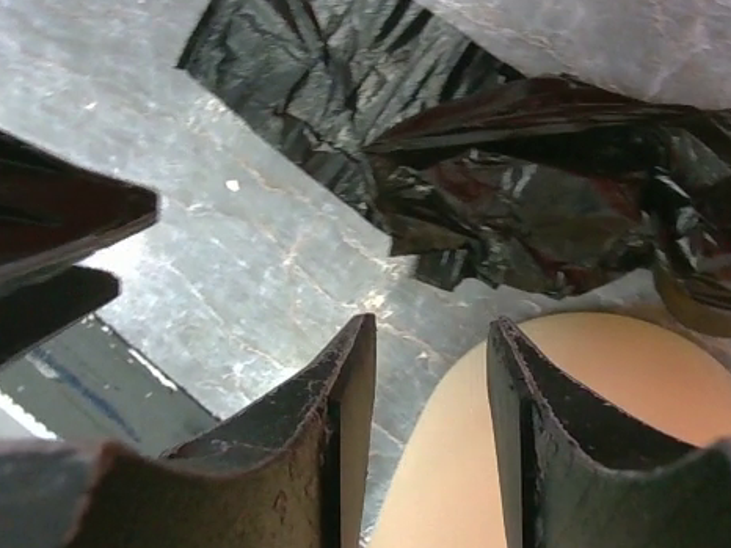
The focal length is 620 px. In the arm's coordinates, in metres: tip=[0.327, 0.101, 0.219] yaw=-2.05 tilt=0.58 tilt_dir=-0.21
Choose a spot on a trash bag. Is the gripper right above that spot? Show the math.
Trash bag: pixel (546, 184)
Spot straight below the gripper: (482, 198)
Gap right in the image ≈ 0.029 m
Gap up in the image ≈ 0.006 m
Image right, in the arm's axes = (cos(yaw), sin(yaw)) = (cos(-2.05), sin(-2.05)) = (-0.461, -0.887)
Image up, in the arm's axes = (-sin(yaw), cos(yaw)) = (0.887, -0.461)
Move = gap right · image right + gap up · image up = 0.029 · (-0.461, -0.887) + 0.006 · (0.887, -0.461) = (-0.008, -0.028) m
Target = tip + move = (0.327, 0.101) + (-0.008, -0.028) = (0.319, 0.073) m
Distance to move = √((-0.008)² + (-0.028)²) = 0.029 m
Lined up (within 0.02 m)? 0.029 ≥ 0.02, so no
